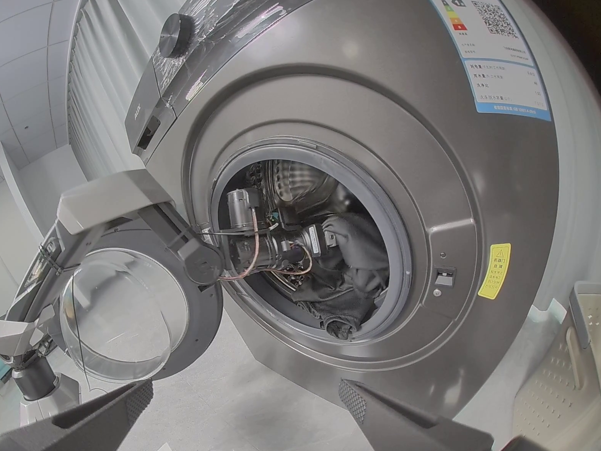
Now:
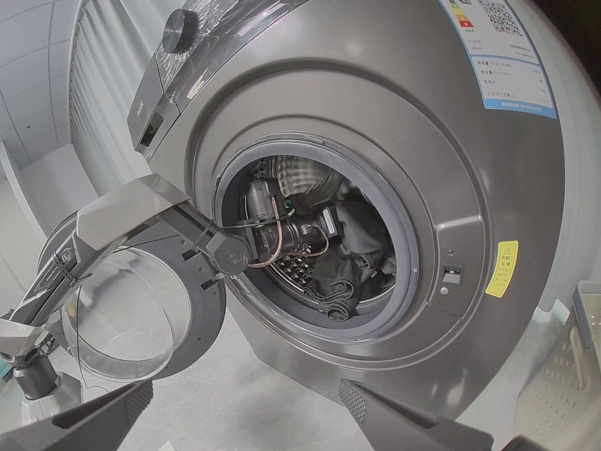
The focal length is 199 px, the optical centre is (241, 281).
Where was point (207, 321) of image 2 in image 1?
[204, 322]
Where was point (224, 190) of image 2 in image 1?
[220, 193]
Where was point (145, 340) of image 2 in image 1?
[143, 342]
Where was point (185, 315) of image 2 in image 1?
[182, 317]
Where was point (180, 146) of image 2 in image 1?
[177, 150]
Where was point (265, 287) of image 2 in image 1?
[262, 289]
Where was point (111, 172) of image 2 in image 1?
[109, 173]
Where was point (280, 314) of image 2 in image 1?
[277, 316]
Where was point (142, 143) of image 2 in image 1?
[140, 146]
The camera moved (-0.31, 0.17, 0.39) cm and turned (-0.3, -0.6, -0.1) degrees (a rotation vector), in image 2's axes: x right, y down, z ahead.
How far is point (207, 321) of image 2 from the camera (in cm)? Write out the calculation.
Same point in image 1: (204, 322)
Lens distortion: small
Without the rotation = (204, 322) rotated by (0.3, 0.6, 0.1) degrees = (206, 321)
Disparity in x = 206 - 207 = -1 px, too small to triangulate
Depth ~ 45.3 cm
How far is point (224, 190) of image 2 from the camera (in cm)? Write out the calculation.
Same point in image 1: (220, 193)
Lens distortion: too large to triangulate
Depth ~ 27.8 cm
